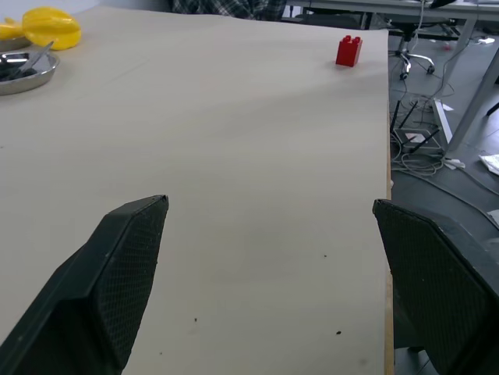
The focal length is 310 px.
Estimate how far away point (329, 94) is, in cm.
43.9
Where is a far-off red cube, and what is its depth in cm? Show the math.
Location: (349, 51)
Edge pixels: (337, 48), (359, 53)
Apparent size = √((359 - 337)² + (53 - 48)²) = 23 px
Real size ≈ 3.8 cm
Distance from the camera = focal length × real size / apparent size = 310 × 3.8 / 23 = 51.2 cm
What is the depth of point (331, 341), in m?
0.17
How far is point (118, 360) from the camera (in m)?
0.07
